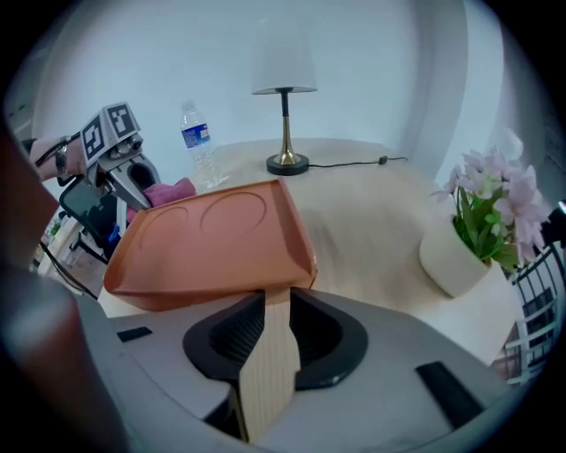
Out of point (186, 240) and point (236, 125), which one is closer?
point (186, 240)

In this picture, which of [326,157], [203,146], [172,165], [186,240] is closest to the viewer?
[186,240]

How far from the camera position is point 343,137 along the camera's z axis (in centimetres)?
65.0

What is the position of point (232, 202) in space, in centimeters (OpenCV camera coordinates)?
(-5.9, -2.7, 15.4)

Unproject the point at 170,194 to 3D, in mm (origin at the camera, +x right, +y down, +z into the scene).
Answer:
(-193, -53, 191)

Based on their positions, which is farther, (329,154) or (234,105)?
(234,105)

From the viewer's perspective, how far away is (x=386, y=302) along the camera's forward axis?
0.429ft

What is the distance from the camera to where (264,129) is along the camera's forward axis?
2.110 ft

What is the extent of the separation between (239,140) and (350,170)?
0.64 meters

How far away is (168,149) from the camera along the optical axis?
68.0 centimetres

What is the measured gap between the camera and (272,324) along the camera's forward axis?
0.13m

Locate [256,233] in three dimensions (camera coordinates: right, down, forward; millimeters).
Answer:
(-23, 9, 128)

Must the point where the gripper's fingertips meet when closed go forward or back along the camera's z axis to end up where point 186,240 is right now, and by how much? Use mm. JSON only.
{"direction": "forward", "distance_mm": 21}

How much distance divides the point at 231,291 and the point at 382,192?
1.242 ft

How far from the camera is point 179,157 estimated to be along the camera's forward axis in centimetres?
73.5

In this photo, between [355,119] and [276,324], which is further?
[355,119]

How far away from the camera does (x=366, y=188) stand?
30.0 cm

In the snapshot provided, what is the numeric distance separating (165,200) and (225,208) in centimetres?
14.1

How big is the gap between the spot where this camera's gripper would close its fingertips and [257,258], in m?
0.03

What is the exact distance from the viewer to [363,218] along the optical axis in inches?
9.12

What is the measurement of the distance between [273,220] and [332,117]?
30.73 inches

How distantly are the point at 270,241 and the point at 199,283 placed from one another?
76mm

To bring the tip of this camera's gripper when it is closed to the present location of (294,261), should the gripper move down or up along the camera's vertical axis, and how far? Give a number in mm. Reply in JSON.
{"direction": "up", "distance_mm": 21}

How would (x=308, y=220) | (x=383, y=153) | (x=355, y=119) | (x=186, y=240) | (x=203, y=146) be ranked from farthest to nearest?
(x=355, y=119) > (x=383, y=153) > (x=203, y=146) > (x=308, y=220) > (x=186, y=240)

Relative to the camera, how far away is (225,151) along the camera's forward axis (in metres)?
0.58

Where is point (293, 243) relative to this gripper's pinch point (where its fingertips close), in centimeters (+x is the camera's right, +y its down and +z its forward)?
(1.8, -3.5, 1.2)

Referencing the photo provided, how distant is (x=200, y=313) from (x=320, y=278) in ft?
0.47
